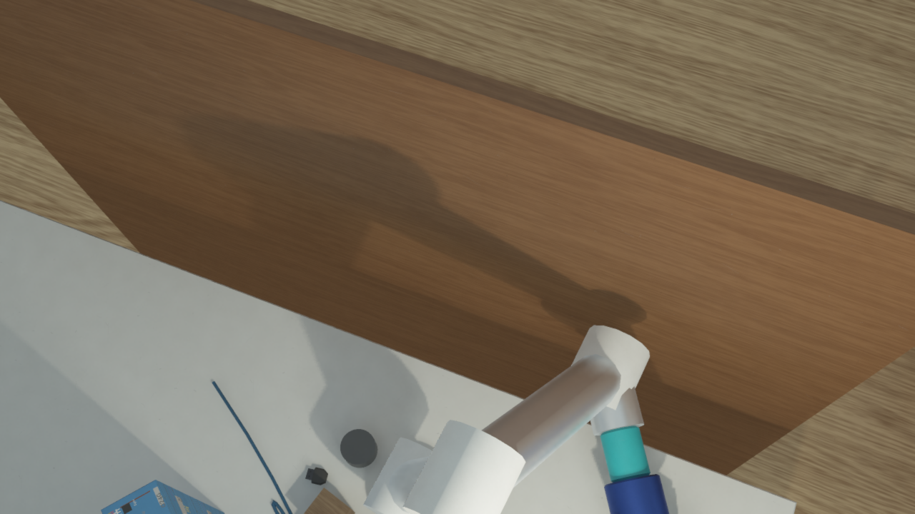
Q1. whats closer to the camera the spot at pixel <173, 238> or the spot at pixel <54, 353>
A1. the spot at pixel <54, 353>

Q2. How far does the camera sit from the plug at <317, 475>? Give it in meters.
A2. ~1.20 metres

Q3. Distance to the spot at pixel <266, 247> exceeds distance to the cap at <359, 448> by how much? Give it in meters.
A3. ~0.38 metres

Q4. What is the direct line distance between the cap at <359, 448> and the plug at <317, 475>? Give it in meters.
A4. ~0.07 metres

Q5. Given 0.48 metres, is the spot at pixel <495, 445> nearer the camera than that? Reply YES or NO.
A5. NO

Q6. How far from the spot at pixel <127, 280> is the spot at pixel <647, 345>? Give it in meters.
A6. ~0.74 metres

